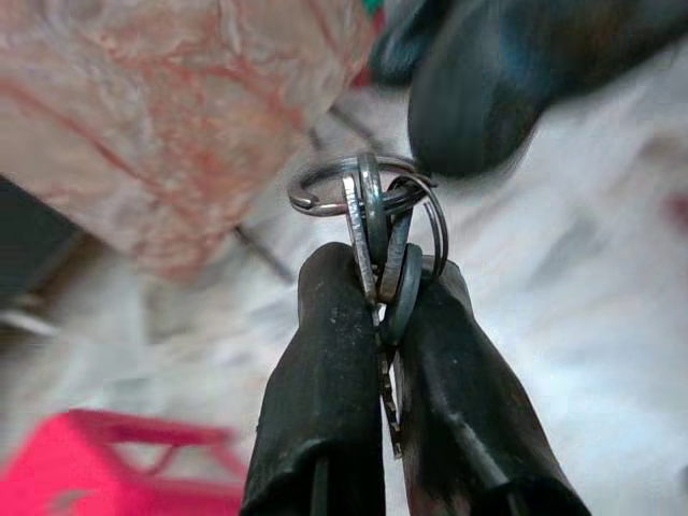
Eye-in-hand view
| depth of the spot at (350,22) (millimeters) | 1115 |
| depth of the spot at (328,38) (millimeters) | 1080 |
| depth of the spot at (147,63) (millimeters) | 821 |
| depth of the spot at (641,341) (millimeters) | 804 |
